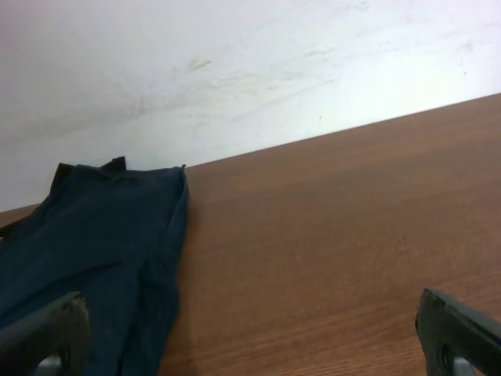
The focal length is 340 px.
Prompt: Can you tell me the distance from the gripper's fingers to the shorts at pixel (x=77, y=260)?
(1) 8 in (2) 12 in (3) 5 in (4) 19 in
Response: 2

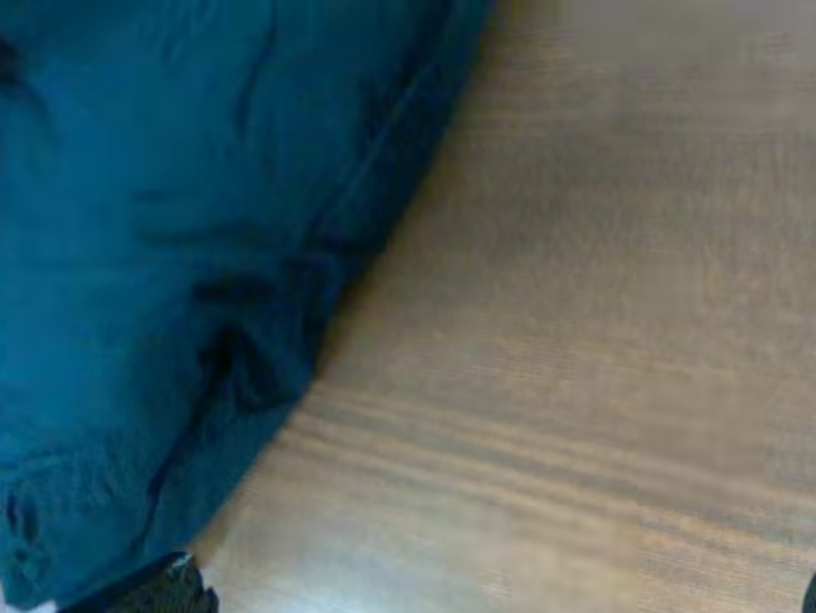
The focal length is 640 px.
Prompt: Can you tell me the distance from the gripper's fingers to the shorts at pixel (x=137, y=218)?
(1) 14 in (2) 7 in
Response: 1

